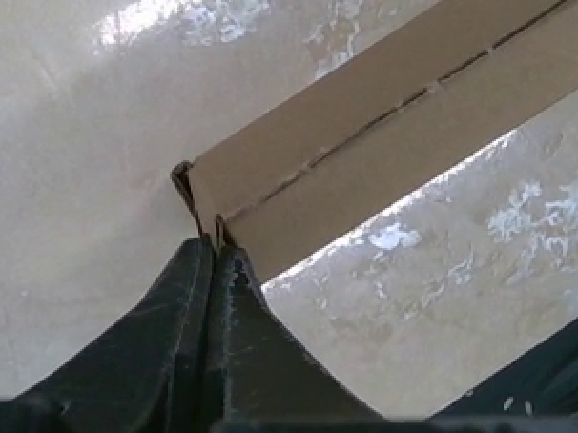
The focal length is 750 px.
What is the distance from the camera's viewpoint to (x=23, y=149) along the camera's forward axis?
27.5 centimetres

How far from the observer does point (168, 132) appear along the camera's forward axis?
0.930 feet

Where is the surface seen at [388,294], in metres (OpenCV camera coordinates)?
(0.040, 0.031, 0.306)

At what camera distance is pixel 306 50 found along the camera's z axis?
288 millimetres

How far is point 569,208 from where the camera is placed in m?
0.32

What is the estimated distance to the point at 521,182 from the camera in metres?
0.31

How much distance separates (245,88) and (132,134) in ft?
0.15

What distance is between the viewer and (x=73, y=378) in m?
0.08

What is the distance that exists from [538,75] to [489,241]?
0.15m

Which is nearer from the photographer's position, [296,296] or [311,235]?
[311,235]

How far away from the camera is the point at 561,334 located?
324 mm

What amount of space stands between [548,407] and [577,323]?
0.123ft

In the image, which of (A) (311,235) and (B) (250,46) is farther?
(B) (250,46)

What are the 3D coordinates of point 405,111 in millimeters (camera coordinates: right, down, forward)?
(25, -23, 162)

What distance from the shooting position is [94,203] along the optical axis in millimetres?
282

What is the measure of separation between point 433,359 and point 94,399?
25.2 cm

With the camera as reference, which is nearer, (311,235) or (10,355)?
(311,235)

